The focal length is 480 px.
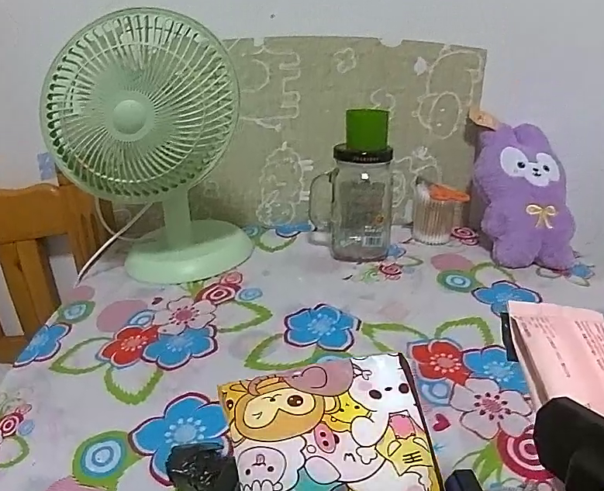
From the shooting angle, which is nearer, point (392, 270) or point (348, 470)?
point (348, 470)

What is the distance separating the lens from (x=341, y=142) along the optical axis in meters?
0.686

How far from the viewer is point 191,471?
0.246 metres

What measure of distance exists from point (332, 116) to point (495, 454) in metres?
0.512

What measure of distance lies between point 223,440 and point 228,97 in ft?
1.081

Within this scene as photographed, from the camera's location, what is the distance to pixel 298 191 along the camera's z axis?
715 millimetres

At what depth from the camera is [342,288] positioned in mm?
536

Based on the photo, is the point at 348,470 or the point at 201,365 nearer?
the point at 348,470

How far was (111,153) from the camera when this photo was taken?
0.460m

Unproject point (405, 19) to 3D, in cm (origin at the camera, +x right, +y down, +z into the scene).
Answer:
(13.5, -32.7, 61.5)

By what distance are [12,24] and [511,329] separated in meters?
0.806

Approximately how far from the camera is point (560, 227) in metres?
0.570

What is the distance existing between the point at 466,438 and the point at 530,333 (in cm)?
22.3

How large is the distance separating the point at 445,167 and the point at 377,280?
24.9cm

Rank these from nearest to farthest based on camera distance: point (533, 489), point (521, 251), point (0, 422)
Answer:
point (533, 489) → point (0, 422) → point (521, 251)

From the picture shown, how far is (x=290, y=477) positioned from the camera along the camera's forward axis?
0.094 m

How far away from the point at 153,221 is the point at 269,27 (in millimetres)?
340

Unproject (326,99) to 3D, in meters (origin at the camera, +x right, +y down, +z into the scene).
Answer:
(0.032, -0.211, 0.664)

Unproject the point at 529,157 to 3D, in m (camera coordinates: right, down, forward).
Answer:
(0.306, -0.134, 0.600)

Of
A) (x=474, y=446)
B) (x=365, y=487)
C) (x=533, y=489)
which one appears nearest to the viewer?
(x=365, y=487)

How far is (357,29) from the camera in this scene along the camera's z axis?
0.624 meters

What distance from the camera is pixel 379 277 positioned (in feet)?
1.827

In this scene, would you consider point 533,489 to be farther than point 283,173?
No
